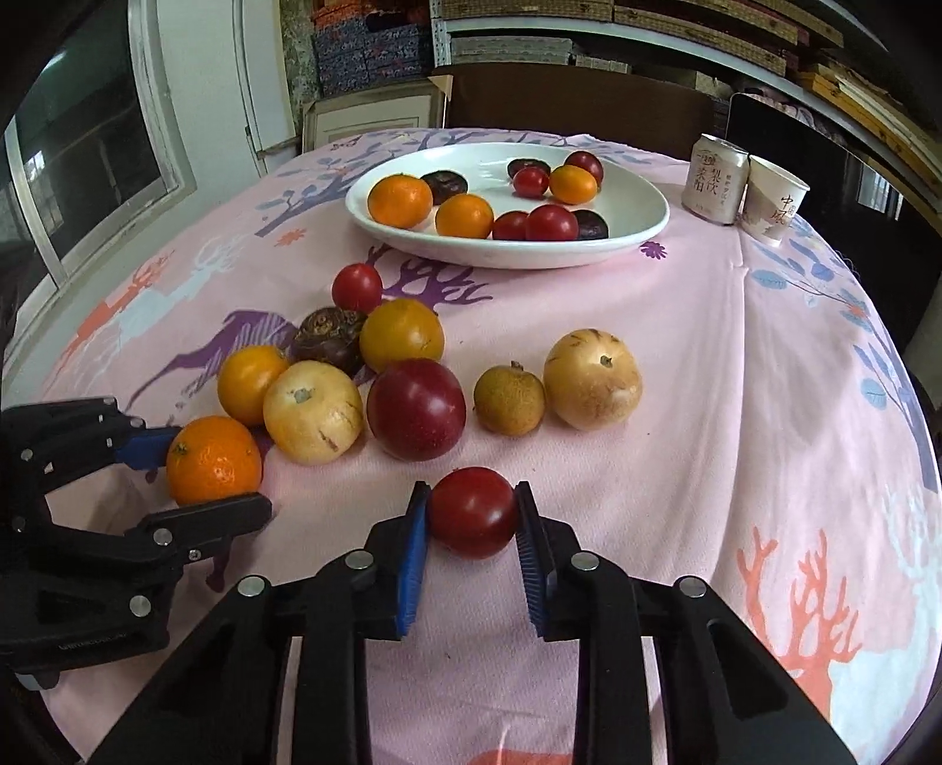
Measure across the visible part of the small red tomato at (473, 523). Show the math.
Physical size ~ 3.0 cm
Edges: (473, 466), (473, 559)
Size in pixels = 559 - 466 = 93 px
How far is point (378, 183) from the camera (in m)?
0.221
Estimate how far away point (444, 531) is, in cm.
10.6
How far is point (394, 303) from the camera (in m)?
0.153
